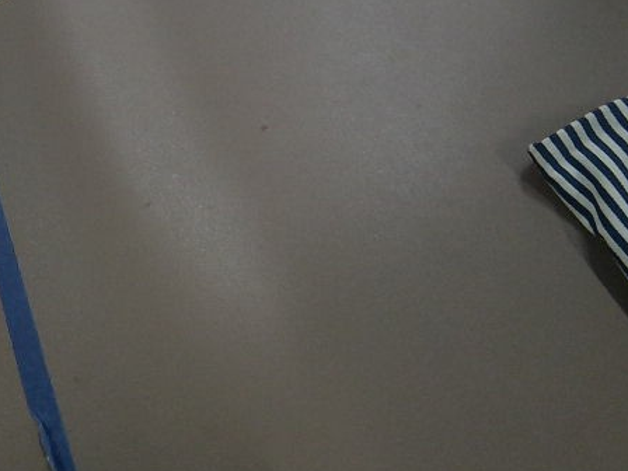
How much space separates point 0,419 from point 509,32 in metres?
0.280

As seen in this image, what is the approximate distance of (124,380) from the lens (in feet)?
0.791

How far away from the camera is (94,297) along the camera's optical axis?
25.5 centimetres

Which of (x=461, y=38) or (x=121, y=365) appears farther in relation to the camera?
(x=461, y=38)

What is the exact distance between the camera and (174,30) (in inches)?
12.41

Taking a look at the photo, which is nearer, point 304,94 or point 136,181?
point 136,181

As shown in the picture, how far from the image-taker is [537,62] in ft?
1.025

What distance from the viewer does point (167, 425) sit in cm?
23.5

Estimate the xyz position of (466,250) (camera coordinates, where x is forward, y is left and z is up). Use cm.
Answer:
(26.8, -6.2, -0.6)

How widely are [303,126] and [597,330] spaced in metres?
0.147

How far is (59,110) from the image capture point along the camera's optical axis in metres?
0.293

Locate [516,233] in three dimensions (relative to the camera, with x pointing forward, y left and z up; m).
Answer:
(0.273, -0.083, 0.001)

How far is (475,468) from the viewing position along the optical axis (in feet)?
0.761

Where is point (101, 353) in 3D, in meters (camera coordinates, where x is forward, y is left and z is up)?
(0.245, 0.081, -0.045)

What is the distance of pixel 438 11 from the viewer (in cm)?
32.5

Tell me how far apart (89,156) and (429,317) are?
6.33 inches

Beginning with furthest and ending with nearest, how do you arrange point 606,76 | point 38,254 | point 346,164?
point 606,76
point 346,164
point 38,254

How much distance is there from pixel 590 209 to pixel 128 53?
0.220m

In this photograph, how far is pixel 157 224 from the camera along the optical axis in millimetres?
269

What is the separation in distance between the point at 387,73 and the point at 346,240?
3.53 inches

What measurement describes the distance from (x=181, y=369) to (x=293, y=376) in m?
0.042

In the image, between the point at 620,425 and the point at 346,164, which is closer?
the point at 620,425

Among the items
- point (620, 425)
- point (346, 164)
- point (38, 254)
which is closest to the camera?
point (620, 425)
